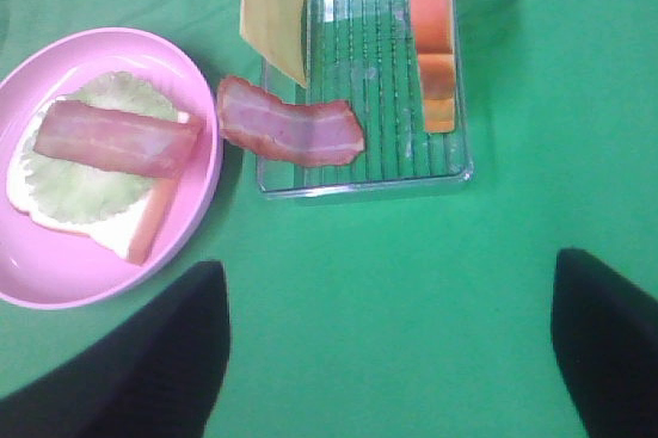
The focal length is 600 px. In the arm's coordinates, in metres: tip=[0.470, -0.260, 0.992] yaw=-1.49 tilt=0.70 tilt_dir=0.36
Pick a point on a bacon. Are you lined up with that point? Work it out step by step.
Bacon: at (317, 134)
Going straight down, the gripper lands at: (467, 318)
Offset right in the picture ≈ -0.101 m
Offset up in the picture ≈ 0.126 m
Picture right, in the arm's axes = (cos(yaw), sin(yaw)) = (cos(-1.49), sin(-1.49)) = (0.081, -0.997)
Picture up, in the arm's axes = (-sin(yaw), cos(yaw)) = (0.997, 0.081)
Move = offset right * picture right + offset up * picture up = -0.101 * (0.081, -0.997) + 0.126 * (0.997, 0.081) = (0.117, 0.111) m
Goal = tip + move = (0.470, -0.260) + (0.117, 0.111) = (0.587, -0.149) m
Distance to move = sqrt(0.117^2 + 0.111^2) = 0.161 m
Lined up (within 0.02 m)? 0.161 >= 0.02, so no
